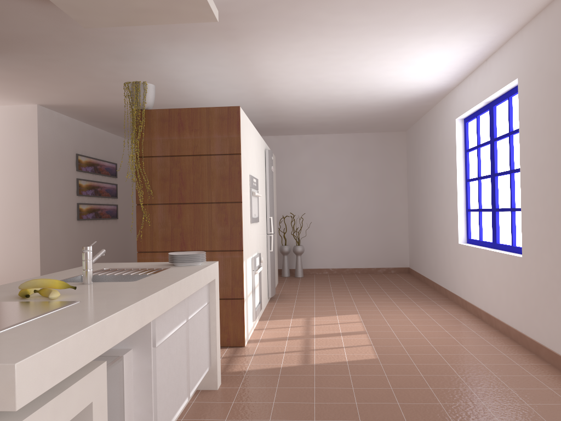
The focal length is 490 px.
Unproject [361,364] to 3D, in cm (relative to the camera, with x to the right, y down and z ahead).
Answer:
(58, 111, 349)

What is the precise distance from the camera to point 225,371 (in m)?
3.40

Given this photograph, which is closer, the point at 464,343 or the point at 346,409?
the point at 346,409

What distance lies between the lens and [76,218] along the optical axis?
6877 mm

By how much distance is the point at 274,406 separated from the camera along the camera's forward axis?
277cm

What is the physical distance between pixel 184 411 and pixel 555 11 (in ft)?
11.4

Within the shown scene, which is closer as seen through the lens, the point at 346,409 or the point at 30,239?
the point at 346,409

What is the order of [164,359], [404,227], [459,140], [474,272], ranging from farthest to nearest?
[404,227] > [459,140] > [474,272] > [164,359]

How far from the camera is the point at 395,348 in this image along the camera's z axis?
3.88 meters

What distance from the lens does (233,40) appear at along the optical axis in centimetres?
390

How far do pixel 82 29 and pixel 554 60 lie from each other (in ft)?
11.0

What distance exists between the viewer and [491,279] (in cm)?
456

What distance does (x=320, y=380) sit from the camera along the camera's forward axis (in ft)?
10.4

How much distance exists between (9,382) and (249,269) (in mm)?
3401

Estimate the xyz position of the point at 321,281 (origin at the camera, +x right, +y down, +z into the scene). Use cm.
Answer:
(65, 113, 775)

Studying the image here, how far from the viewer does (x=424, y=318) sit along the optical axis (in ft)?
16.3

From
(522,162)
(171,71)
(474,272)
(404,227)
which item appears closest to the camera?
(522,162)

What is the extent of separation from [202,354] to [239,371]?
67cm

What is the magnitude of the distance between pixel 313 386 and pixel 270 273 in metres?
2.97

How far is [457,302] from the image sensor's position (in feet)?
18.6

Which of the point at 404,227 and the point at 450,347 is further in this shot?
the point at 404,227

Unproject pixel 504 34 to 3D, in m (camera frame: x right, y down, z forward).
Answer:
(1.80, -1.41, 3.90)

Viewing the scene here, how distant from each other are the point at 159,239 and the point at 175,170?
0.59 m
